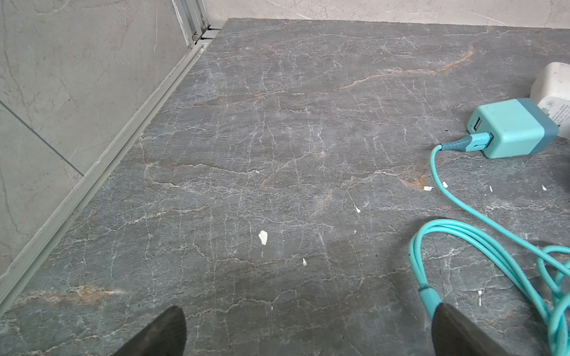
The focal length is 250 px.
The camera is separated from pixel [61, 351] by 0.16 metres.
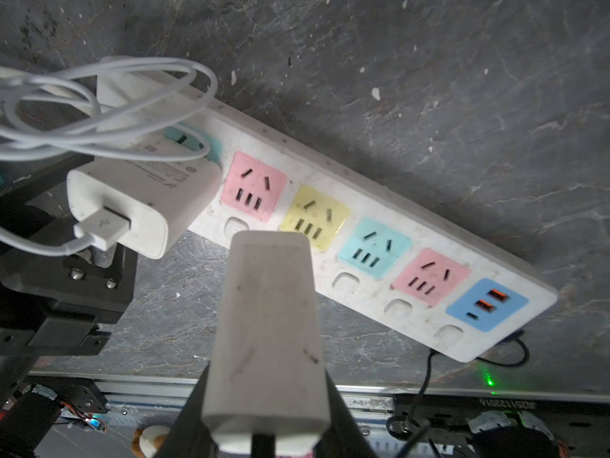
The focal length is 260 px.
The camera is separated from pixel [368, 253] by 0.18 metres.
